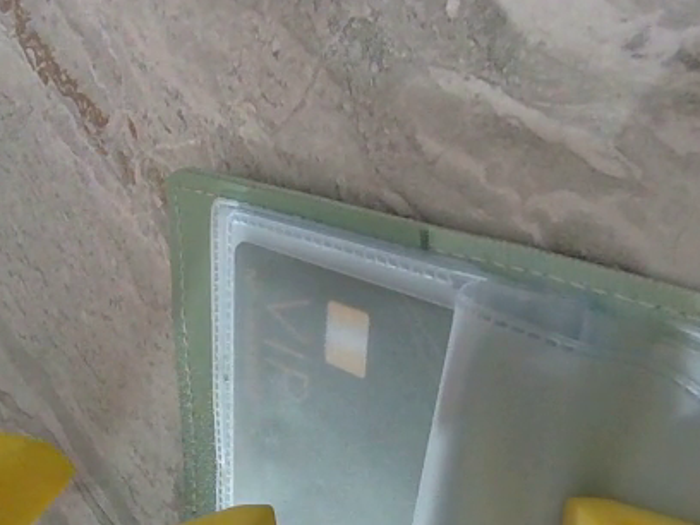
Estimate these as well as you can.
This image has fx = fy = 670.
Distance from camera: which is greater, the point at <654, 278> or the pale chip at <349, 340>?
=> The pale chip at <349, 340>.
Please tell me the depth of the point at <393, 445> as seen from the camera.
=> 110 millimetres from the camera.
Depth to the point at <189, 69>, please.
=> The point at <189, 69> sits about 138 millimetres away.
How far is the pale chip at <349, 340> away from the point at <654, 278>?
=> 50 millimetres
